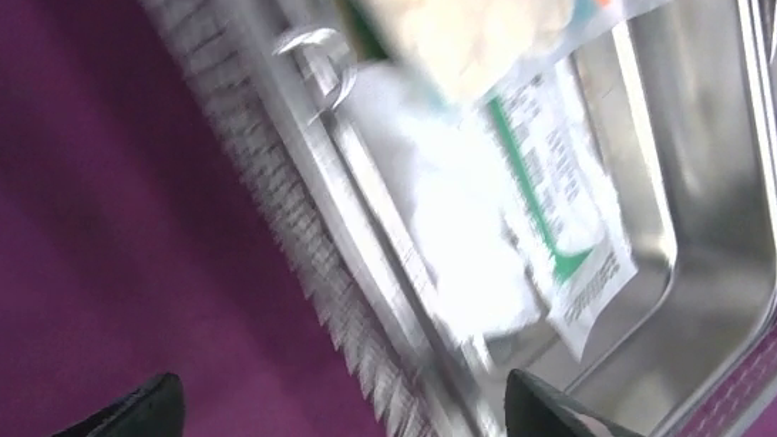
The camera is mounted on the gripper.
The TCP must translate sideways to align with the purple cloth at (6,252), by eighty-five millimetres to the left.
The distance between the lens and the purple cloth at (6,252) is one hundred fifty-five millimetres.
